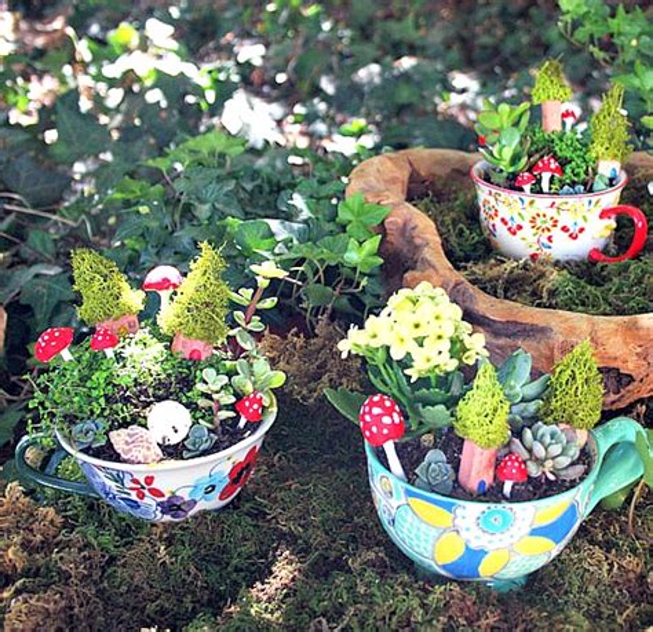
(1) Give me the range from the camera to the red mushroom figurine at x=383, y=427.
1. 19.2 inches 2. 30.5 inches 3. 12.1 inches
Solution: 2.
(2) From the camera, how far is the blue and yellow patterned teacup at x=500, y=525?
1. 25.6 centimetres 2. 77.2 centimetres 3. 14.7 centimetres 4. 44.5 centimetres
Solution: 2.
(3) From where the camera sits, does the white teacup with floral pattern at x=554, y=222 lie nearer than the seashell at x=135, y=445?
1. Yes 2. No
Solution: 2.
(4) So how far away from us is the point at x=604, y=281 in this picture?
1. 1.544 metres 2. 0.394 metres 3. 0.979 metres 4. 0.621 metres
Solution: 3.
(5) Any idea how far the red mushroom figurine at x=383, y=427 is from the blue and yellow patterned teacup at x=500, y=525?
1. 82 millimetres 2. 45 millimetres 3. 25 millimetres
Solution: 1.
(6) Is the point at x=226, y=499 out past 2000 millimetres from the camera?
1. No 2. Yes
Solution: 1.
